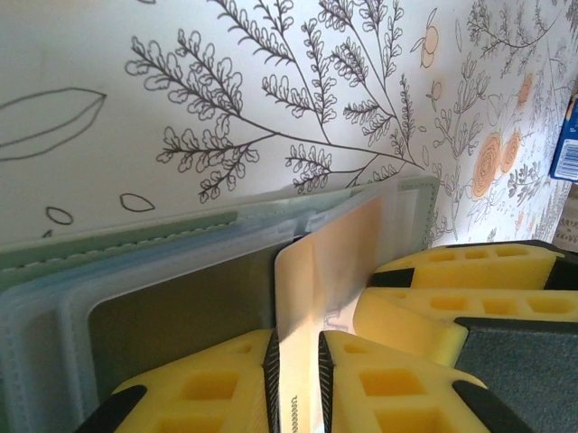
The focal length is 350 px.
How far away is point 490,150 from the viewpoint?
0.660 ft

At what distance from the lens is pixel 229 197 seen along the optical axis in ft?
0.275

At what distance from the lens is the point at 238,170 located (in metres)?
0.083

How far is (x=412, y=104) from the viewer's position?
128 mm

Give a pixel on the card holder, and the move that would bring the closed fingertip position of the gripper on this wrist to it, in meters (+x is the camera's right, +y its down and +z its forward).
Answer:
(163, 244), offset (-0.029, -0.029, -0.019)

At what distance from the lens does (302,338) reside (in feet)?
0.353

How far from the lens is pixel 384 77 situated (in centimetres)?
11.2

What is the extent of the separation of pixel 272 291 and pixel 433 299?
0.156 feet

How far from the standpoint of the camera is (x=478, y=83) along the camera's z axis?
0.163 metres

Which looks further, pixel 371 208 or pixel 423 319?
pixel 371 208

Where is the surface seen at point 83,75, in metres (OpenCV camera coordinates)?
(-0.034, -0.023, 0.056)

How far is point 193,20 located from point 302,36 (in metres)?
0.029

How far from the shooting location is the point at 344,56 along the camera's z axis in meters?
0.097

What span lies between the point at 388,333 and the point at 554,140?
0.303 metres

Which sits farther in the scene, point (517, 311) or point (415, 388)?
point (517, 311)

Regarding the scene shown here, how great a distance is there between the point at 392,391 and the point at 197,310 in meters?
0.045

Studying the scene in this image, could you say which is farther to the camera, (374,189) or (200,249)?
(374,189)

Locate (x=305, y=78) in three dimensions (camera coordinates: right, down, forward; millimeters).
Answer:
(3, -35, 89)
